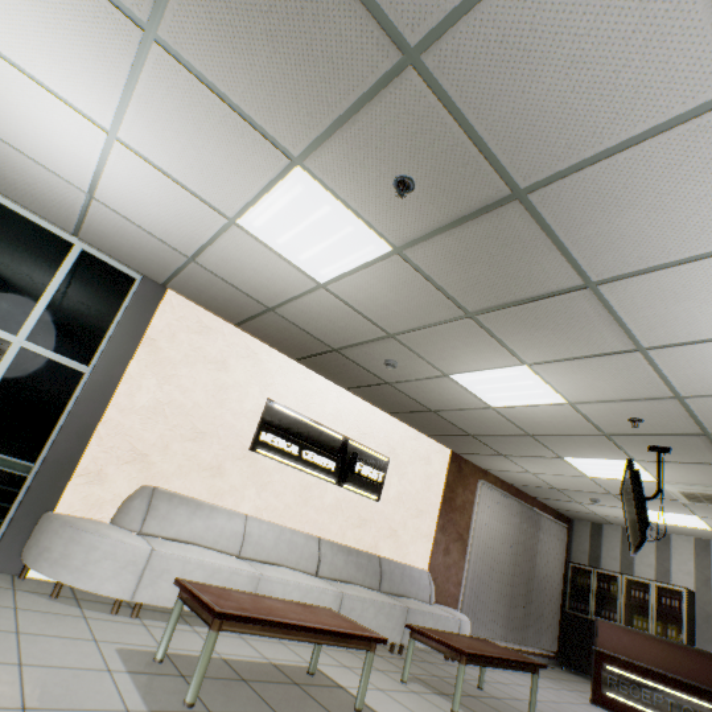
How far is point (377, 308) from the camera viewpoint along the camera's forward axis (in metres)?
4.21

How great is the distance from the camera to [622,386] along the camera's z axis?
431cm

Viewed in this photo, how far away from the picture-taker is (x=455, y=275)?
345cm

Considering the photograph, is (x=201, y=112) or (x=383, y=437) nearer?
(x=201, y=112)

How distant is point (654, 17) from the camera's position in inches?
68.9

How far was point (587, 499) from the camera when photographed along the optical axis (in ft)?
28.6

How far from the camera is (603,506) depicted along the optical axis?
8.86 metres

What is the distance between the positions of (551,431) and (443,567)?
11.3ft

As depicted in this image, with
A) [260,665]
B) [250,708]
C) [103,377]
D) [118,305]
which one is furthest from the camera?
[118,305]

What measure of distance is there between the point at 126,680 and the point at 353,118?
3.62m

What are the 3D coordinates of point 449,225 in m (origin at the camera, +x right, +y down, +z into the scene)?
(0.64, -0.90, 3.00)

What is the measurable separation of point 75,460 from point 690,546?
11.4 metres

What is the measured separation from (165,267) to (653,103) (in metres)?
4.31

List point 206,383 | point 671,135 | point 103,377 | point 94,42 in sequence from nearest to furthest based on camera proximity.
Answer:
point 671,135 < point 94,42 < point 103,377 < point 206,383

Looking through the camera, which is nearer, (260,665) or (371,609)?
(260,665)

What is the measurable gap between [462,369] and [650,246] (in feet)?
7.92

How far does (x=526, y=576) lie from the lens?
9.02 m

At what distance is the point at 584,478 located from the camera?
24.5 feet

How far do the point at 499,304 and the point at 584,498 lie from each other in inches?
273

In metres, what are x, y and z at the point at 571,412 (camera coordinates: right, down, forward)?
(2.58, 0.69, 5.18)

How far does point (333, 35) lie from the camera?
2082 mm

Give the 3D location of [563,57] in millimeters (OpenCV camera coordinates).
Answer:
(898, -1295, 1939)

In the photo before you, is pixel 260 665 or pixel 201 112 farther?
pixel 260 665
